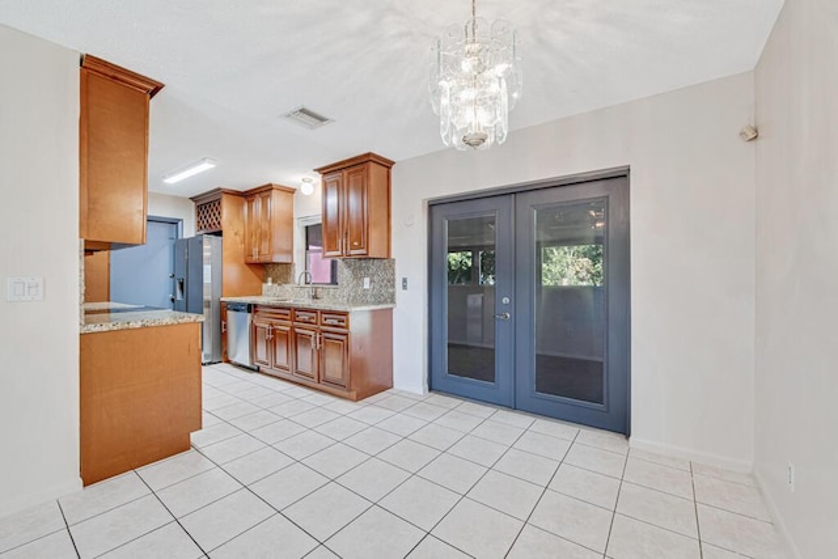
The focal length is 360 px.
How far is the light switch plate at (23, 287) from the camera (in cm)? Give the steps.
Endpoints: (7, 289), (44, 289)
True span ≈ 18.7 cm
Span in the image = 44 - 7 = 37 px
Distance = focal length · true span / span in the image = 360 · 18.7 / 37 = 181.9 cm
